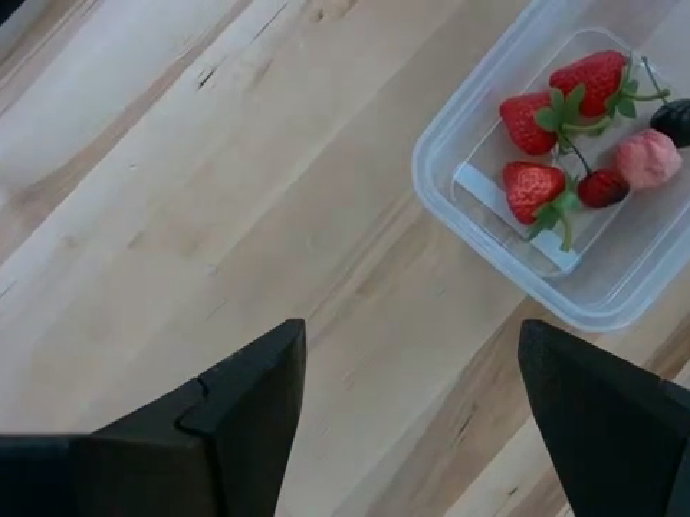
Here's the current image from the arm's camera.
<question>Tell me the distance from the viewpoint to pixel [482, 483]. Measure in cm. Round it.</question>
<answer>24 cm</answer>
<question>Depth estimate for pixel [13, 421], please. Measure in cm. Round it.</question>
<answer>26 cm</answer>
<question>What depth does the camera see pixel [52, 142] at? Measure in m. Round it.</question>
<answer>0.27 m</answer>
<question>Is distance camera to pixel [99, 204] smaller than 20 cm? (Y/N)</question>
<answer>N</answer>
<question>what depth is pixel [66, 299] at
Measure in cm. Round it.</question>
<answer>26 cm</answer>
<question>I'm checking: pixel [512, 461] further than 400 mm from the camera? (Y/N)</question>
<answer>N</answer>
